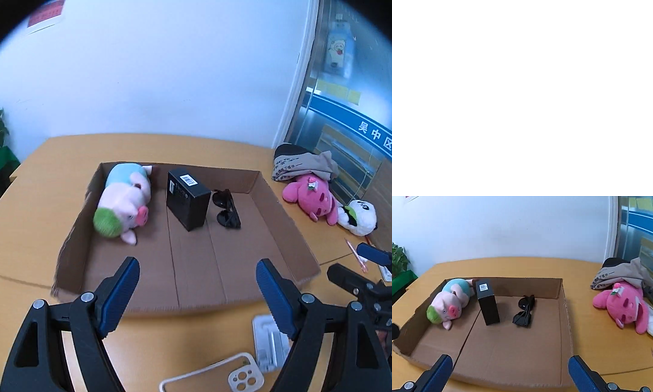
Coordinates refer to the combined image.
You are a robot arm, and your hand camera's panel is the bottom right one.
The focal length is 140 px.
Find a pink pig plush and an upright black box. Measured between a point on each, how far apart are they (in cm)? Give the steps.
Pink pig plush: pixel (448, 303), depth ≈ 37.8 cm
Upright black box: pixel (487, 302), depth ≈ 35.6 cm
Difference across the image ≈ 12.0 cm
Depth difference = 37.8 - 35.6 = 2.2 cm
Straight-line distance = √(difference across the image² + depth difference²) = √(12.0² + 2.2²) = 12.2 cm
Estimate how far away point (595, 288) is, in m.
0.515
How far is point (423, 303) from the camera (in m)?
0.389
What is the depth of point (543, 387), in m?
0.197
